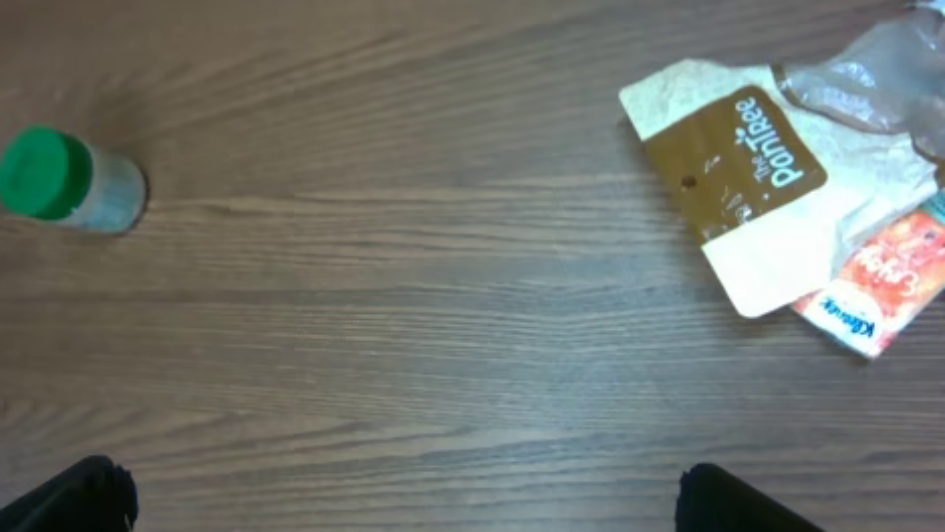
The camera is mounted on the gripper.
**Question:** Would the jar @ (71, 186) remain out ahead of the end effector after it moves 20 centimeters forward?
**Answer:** Yep.

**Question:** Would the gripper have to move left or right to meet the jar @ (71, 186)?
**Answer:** Left.

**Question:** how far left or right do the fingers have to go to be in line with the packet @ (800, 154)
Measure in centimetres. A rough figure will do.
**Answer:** 19 centimeters to the right.

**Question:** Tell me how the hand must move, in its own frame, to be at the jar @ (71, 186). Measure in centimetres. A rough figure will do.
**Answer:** 25 centimeters to the left, 8 centimeters down, 36 centimeters forward.

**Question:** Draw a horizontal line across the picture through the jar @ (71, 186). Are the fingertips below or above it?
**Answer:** Below.

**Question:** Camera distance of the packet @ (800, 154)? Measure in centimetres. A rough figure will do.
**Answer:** 32 centimeters.

